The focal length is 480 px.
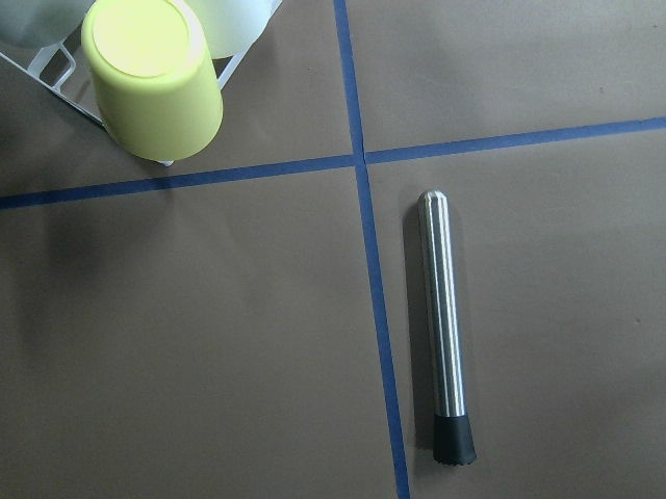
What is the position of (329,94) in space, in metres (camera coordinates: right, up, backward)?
(-0.003, 0.128, -0.390)

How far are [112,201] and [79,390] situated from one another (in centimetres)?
15.0

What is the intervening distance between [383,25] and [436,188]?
140 millimetres

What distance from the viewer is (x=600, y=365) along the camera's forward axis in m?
0.387

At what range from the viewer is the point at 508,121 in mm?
392

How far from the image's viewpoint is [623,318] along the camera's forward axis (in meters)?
0.388

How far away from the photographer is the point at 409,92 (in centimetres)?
39.1

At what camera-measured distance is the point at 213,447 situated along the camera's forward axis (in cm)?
37.7

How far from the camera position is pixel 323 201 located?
38.7 cm

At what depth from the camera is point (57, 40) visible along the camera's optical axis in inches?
12.34

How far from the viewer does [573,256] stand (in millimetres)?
389

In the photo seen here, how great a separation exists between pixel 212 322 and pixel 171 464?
0.114 meters

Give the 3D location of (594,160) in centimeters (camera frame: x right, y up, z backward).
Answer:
(21.2, 7.5, -39.3)

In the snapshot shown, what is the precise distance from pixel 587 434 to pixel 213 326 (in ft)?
1.013

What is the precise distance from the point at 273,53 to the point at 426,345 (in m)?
0.264

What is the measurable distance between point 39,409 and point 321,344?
0.737ft

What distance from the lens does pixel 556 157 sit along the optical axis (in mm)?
392

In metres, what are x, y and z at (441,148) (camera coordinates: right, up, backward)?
(0.087, 0.084, -0.391)
